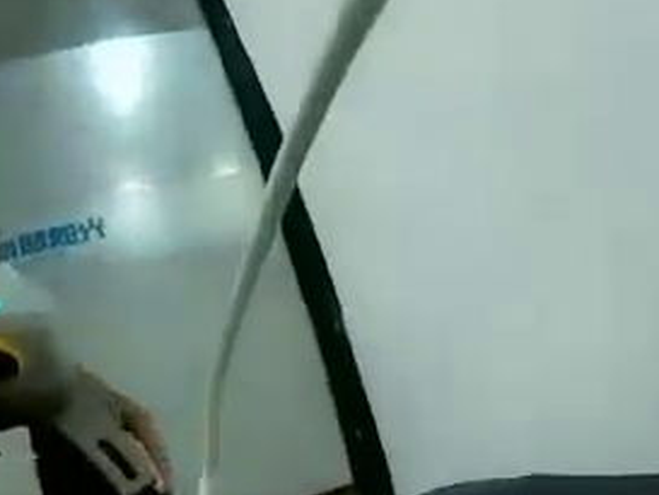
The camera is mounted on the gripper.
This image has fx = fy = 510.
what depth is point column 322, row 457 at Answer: 0.794 m
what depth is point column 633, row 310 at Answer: 0.344 m
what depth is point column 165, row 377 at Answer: 0.754 m
